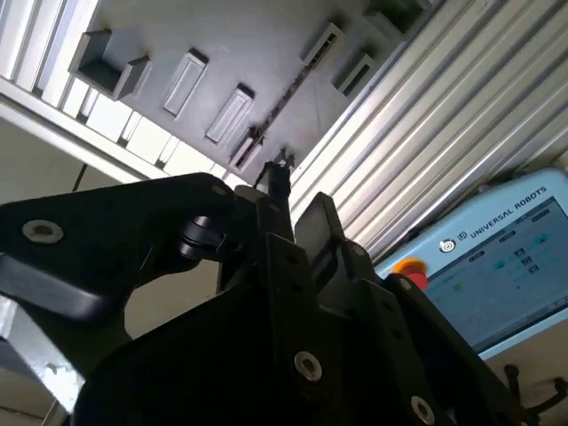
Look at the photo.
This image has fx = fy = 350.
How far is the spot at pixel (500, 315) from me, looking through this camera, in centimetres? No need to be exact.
Depth: 42 centimetres.
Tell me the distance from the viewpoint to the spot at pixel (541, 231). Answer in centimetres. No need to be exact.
Looks like 36 centimetres.
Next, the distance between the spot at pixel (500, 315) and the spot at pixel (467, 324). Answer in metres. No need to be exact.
roughly 0.04 metres
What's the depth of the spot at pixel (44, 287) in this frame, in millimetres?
64 millimetres, roughly.
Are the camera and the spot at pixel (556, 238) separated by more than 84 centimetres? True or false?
False.
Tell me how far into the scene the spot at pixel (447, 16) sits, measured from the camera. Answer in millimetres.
Maybe 284 millimetres.
